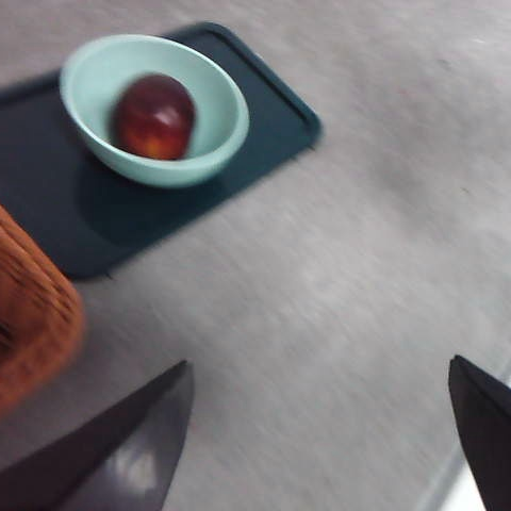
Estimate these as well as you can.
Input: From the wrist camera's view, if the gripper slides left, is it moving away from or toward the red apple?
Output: Toward
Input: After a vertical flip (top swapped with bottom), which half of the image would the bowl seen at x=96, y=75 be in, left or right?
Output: Left
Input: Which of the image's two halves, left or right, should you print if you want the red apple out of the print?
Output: Right
